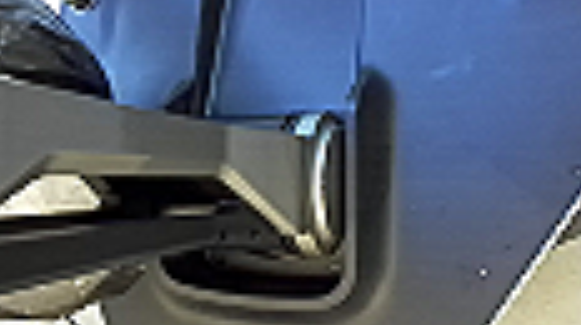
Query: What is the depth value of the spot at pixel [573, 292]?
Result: Around 56.1 cm.
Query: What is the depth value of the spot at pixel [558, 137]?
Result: Around 34.8 cm.
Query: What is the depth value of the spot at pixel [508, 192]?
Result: Around 35.5 cm.
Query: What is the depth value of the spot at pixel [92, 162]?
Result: Around 19.2 cm.
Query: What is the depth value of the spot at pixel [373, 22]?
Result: Around 42.8 cm.
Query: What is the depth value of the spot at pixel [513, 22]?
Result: Around 37.7 cm.
